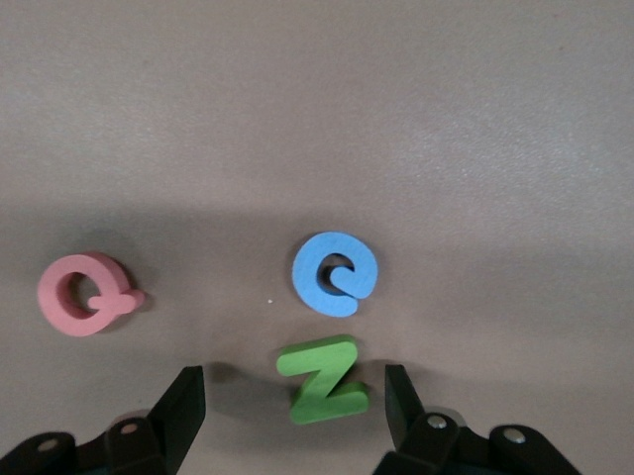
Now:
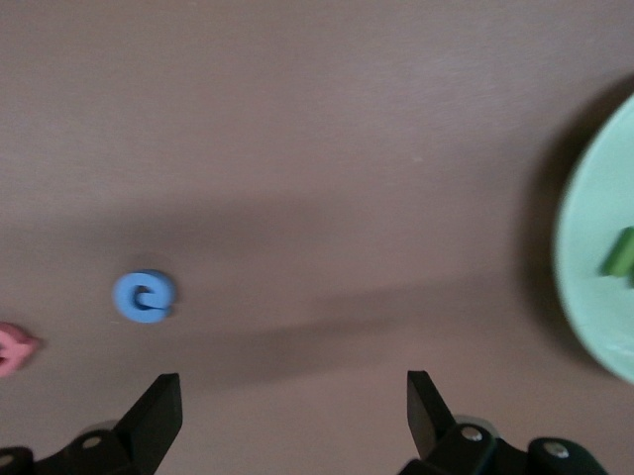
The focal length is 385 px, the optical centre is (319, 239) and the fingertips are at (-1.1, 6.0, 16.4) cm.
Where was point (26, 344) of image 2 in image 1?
[130, 297]
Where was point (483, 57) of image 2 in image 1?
out of view
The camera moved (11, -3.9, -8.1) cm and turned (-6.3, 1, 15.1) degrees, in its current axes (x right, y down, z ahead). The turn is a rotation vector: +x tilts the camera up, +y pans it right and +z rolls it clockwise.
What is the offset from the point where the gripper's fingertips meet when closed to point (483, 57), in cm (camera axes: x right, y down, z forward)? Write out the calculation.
Match in image 1: out of view, so can't triangulate
Depth ≈ 20.8 cm
Right of the camera ≈ 9.0 cm
Down from the camera ≈ -9.9 cm
Offset = (right, down, depth) − fingertips = (9.0, -9.9, 20.8) − (-1.1, 6.0, 16.4) = (10.1, -15.9, 4.4) cm
Is that point where the fingertips would close? no
